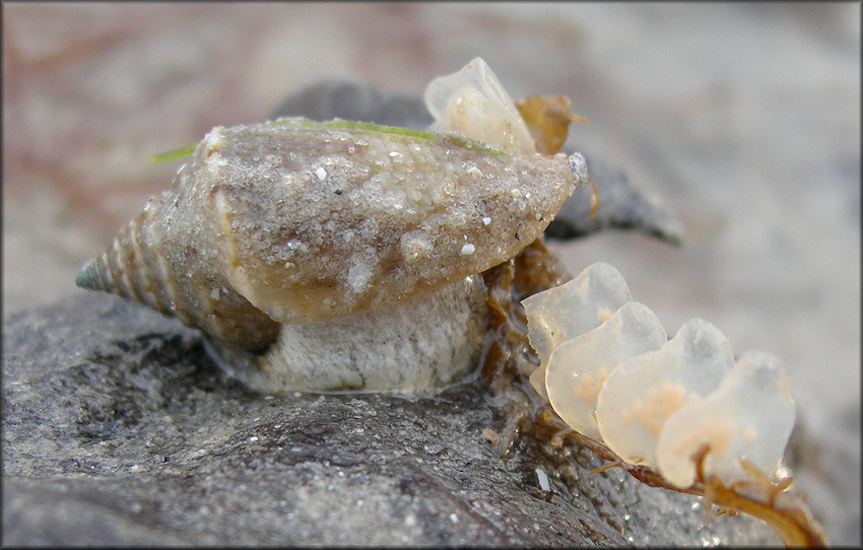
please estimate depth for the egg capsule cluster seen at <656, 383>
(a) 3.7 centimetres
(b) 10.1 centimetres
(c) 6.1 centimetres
c
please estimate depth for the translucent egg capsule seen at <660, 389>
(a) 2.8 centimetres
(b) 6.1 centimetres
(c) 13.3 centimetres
b
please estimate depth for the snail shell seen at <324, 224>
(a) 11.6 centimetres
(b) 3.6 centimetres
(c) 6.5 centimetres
c
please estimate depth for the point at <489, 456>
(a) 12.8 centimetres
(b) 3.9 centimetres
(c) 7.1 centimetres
c
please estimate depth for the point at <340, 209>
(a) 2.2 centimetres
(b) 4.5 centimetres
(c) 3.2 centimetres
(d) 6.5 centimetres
d
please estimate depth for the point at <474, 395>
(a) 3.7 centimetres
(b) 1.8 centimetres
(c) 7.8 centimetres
c
